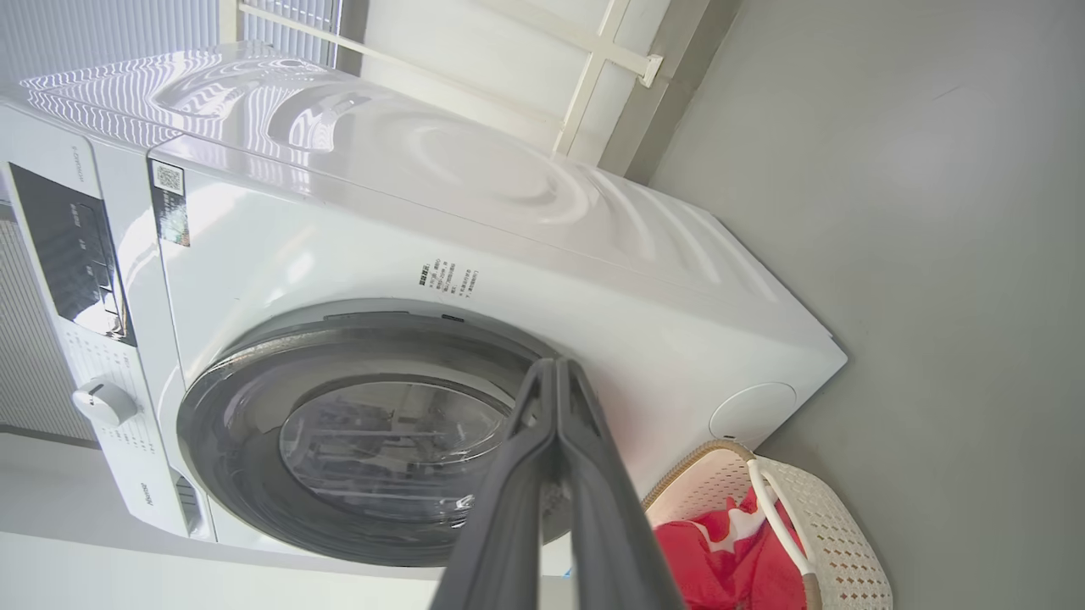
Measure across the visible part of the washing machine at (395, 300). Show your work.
True size: about 66.0 cm
Edge pixels: (302, 554), (463, 119)
Size in pixels = sqrt((463 - 302)^2 + (554 - 119)^2) = 464 px
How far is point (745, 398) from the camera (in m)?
0.48
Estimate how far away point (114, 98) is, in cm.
34.4
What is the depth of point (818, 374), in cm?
46.6
